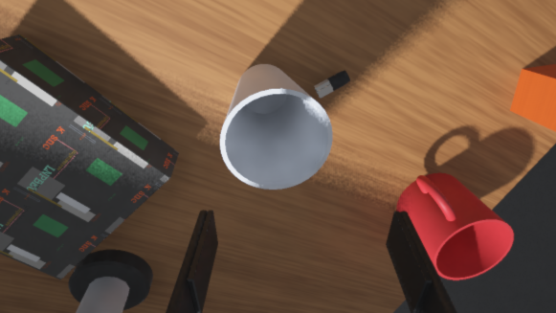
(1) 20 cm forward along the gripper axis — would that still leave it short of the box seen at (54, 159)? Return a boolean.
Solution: false
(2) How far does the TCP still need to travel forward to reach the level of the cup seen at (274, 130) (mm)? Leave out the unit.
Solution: 133
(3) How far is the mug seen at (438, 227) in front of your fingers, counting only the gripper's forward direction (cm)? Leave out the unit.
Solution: 12.1
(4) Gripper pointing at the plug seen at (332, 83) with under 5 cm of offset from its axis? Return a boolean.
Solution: true
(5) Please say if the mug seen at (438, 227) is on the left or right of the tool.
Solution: right
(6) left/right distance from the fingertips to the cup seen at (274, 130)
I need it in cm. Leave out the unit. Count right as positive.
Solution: -1.8
